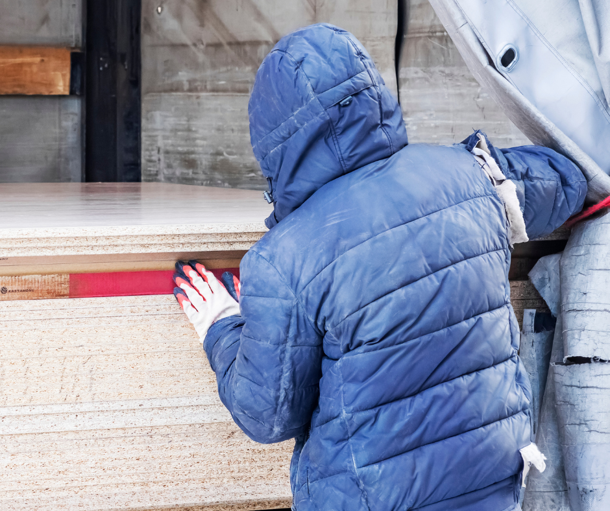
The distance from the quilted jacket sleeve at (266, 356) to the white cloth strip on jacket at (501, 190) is 0.5 meters.
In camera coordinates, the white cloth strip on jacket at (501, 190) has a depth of 1.5 meters.
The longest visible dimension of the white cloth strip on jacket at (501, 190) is 0.2 meters.
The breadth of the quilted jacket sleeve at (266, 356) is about 0.2 meters.
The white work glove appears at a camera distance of 1.6 meters.
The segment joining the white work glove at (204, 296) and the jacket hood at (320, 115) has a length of 0.5 meters.
